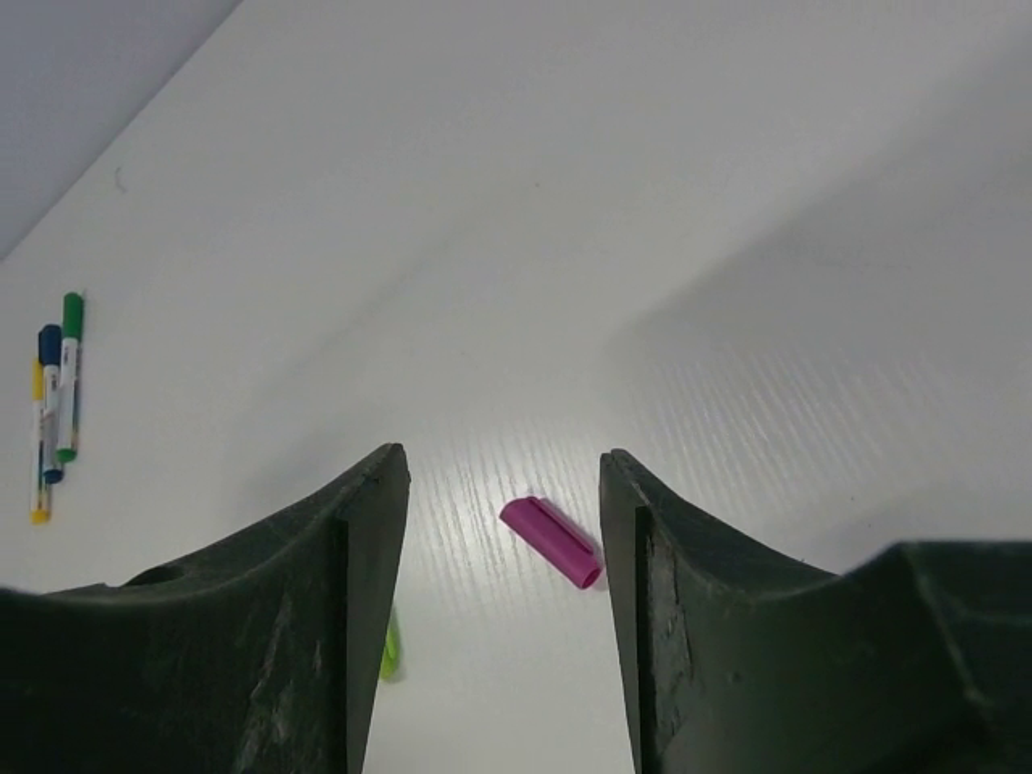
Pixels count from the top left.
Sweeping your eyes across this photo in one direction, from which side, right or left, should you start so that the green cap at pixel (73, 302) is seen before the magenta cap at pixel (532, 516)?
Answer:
left
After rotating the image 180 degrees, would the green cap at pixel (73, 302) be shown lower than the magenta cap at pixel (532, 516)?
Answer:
yes
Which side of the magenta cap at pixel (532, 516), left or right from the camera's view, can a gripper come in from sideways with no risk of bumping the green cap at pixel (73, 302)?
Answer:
right
